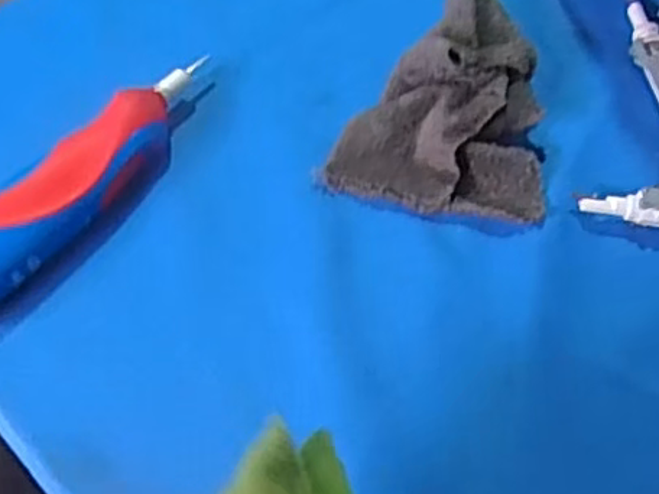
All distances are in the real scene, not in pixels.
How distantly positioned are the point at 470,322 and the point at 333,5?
6.83 inches

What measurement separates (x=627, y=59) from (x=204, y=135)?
20.2cm

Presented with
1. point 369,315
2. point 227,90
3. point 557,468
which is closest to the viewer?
point 557,468

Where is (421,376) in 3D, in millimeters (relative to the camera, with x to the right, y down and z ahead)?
(37, 52, 340)

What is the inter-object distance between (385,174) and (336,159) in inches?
0.89

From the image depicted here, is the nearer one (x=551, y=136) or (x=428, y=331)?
(x=428, y=331)

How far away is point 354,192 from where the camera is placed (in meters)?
0.372

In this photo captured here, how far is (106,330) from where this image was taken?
350mm

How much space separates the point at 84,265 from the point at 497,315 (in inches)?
6.79

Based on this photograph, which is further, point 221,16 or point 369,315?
point 221,16

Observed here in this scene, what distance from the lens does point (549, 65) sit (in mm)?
402

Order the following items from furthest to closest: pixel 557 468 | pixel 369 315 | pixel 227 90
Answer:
1. pixel 227 90
2. pixel 369 315
3. pixel 557 468

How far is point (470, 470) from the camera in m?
0.323

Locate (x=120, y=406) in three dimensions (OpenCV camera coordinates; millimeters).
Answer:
(-81, 63, 336)

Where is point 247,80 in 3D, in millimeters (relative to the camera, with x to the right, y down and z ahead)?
(-38, -77, 402)

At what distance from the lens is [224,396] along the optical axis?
0.341 meters

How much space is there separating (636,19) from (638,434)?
8.03 inches

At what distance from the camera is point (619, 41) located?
0.405 meters

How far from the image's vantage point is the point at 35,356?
1.124 ft

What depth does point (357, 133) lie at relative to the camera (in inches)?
14.81

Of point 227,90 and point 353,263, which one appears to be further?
point 227,90

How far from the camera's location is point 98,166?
0.358 metres

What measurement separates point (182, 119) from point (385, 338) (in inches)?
5.44
